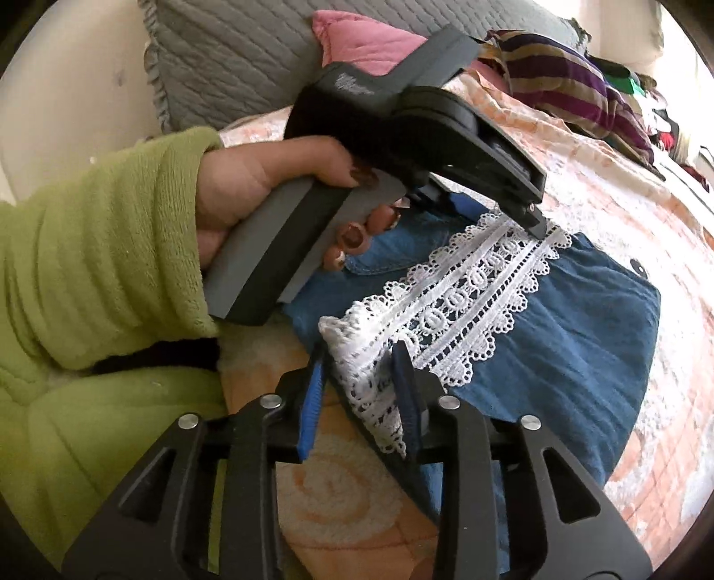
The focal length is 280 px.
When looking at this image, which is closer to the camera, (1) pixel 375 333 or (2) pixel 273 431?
(2) pixel 273 431

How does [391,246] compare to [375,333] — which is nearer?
[375,333]

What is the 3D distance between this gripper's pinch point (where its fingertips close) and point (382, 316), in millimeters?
24

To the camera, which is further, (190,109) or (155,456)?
(190,109)

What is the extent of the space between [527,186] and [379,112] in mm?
75

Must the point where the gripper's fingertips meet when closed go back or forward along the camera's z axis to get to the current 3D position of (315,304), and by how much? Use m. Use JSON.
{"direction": "forward", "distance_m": 0.028}

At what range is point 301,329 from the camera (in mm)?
148

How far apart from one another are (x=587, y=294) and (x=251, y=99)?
0.70m

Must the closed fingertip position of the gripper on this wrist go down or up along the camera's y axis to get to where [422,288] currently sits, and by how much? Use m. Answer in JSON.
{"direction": "up", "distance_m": 0.034}

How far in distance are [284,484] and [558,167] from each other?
51.2cm

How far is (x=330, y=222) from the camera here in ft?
0.41

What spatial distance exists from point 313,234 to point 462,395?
4.05 inches

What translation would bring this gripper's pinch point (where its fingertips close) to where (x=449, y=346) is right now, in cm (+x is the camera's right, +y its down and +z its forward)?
(4.6, -0.5, 0.1)

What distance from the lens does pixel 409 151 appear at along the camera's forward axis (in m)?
0.10

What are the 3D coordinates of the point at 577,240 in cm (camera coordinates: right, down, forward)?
(17.1, -3.4, 16.0)

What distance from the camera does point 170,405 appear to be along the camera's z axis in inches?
5.29

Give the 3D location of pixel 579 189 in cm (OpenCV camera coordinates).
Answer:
(32.3, -13.8, 28.3)

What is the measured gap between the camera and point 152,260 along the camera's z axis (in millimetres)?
90

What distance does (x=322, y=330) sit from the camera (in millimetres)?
126

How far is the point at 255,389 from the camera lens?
14.4 centimetres

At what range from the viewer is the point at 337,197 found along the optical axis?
0.402ft

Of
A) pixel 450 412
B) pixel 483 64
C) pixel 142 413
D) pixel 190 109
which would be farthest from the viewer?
pixel 483 64

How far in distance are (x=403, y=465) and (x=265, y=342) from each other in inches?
4.25

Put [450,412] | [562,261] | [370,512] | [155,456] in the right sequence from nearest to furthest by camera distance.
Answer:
[155,456], [450,412], [370,512], [562,261]

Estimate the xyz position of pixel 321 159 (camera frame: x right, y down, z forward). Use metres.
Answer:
(-0.014, -0.052, 0.105)

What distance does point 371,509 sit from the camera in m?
0.10

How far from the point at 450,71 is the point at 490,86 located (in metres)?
0.54
